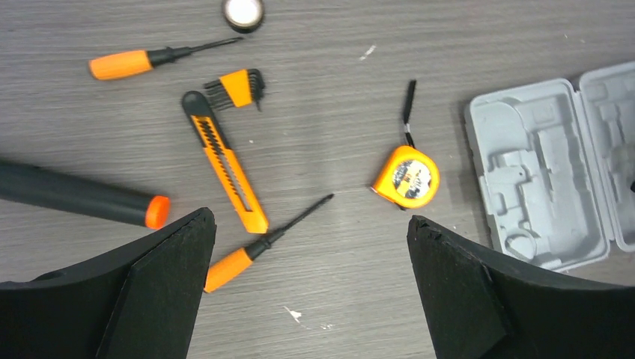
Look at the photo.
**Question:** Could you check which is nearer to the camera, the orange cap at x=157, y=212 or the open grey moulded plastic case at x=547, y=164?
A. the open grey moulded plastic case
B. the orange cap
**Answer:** B

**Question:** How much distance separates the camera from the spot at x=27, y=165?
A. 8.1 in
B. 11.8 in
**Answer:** B

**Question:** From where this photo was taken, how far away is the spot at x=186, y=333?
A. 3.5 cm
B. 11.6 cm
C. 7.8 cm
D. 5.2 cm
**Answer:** B

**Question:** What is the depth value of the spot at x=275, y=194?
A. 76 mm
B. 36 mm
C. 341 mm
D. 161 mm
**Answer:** C

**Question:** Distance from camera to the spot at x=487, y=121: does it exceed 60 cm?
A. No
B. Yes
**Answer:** A

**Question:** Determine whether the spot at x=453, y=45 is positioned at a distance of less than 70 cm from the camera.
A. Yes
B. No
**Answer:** A

